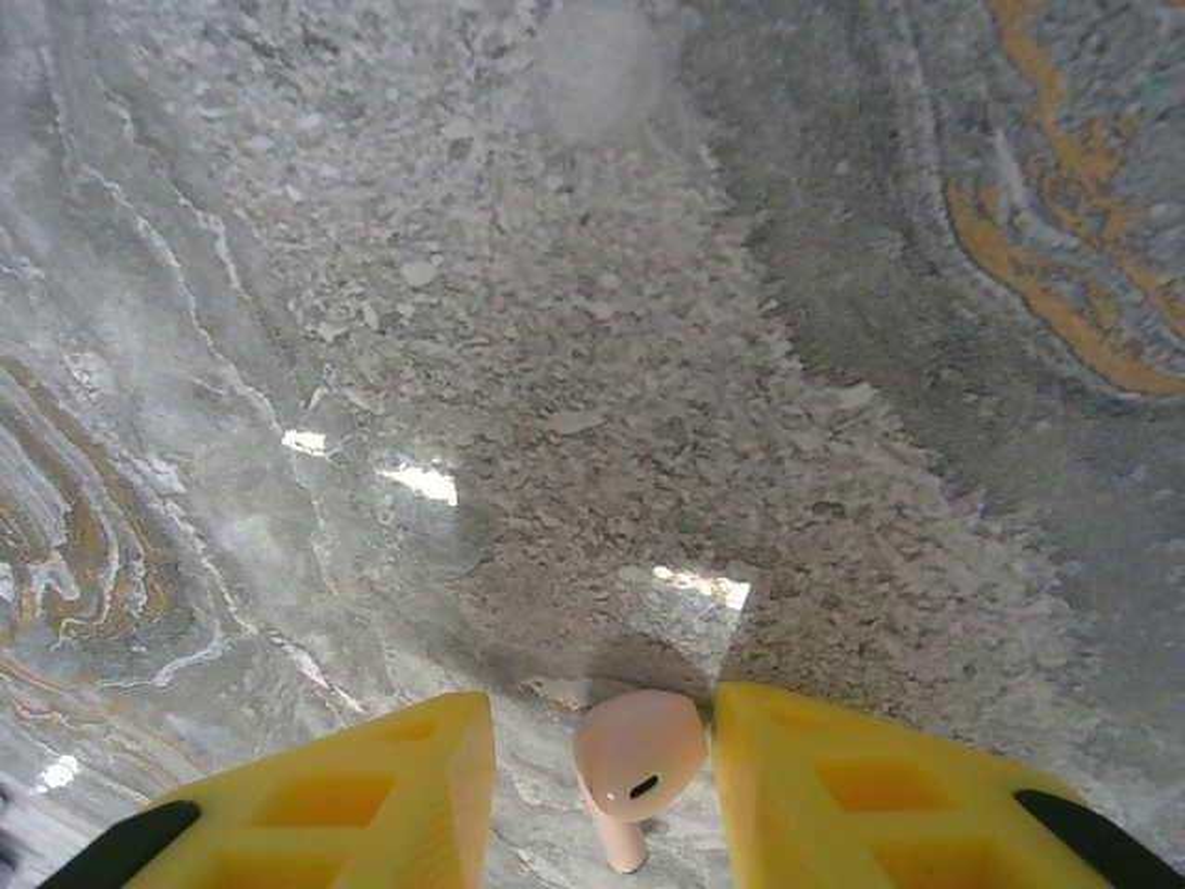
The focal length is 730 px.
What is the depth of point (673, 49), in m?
0.063
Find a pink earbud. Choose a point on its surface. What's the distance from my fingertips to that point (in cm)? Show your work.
Where the fingertips would meet: at (603, 718), depth ≈ 9.4 cm
Pink earbud: at (639, 749), depth ≈ 8.7 cm
Forward = object depth − fingertip depth = 8.7 − 9.4 = -0.7 cm
Right of the fingertips ≈ 0.4 cm
Down from the fingertips ≈ 0.1 cm
Straight-line distance = √(forward² + right² + down²) = √((-0.7)² + 0.4² + 0.1²) = 0.8 cm
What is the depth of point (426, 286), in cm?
7.7
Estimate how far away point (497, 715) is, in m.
0.102
